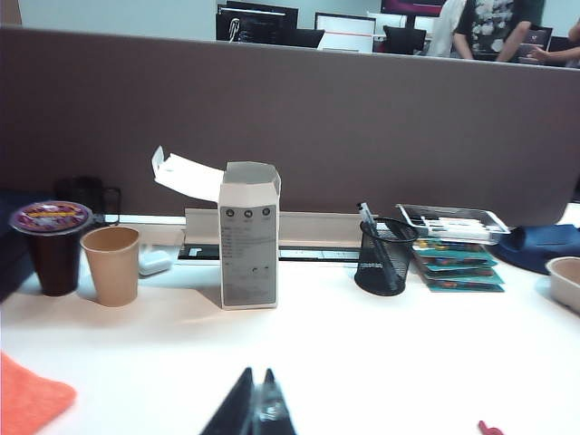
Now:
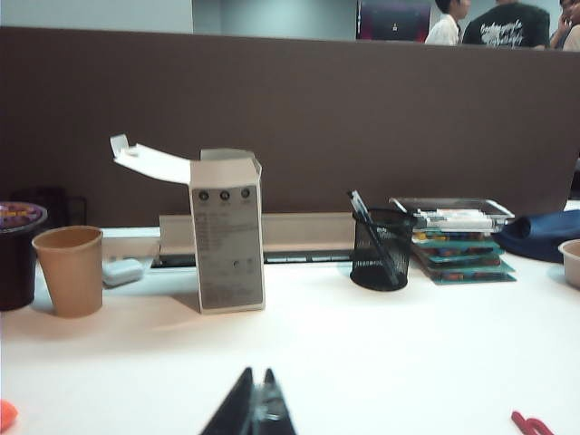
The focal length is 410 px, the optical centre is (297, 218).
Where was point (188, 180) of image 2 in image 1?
[217, 199]
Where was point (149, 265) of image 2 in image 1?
[177, 256]
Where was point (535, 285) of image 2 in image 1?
[521, 299]
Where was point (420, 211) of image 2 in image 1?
[423, 219]
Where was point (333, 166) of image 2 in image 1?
[347, 170]
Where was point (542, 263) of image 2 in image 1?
[532, 274]
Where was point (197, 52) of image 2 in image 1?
[225, 61]
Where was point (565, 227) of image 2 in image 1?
[558, 243]
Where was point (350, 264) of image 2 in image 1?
[355, 265]
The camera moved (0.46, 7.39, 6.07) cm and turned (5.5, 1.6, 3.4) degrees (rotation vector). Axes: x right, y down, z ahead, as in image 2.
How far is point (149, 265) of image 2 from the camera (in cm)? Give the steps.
Match in image 1: (177, 256)
Lens distortion: small
With the camera's turn undone = (177, 256) rotated by (-5.5, -1.6, -3.4) degrees = (166, 304)
Shift in y = 304 - 265 = 39 px
Pixels from centre = 304 - 218 = 86 px
Depth = (focal length * move down - pixels from centre * move ahead) / shift = (410 * 7.39 - 86 * 6.07) / 39 = (3029.9 - 522.02) / 39 = 2507.88 / 39 = 64.3 cm
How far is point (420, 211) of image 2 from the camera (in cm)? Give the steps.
Match in image 1: (423, 219)
Lens distortion: small
With the camera's turn undone = (423, 219) rotated by (-5.5, -1.6, -3.4) degrees = (412, 251)
Shift in y = 251 - 211 = 40 px
Pixels from centre = 251 - 218 = 33 px
Depth = (focal length * move down - pixels from centre * move ahead) / shift = (410 * 7.39 - 33 * 6.07) / 40 = (3029.9 - 200.31) / 40 = 2829.59 / 40 = 70.7 cm
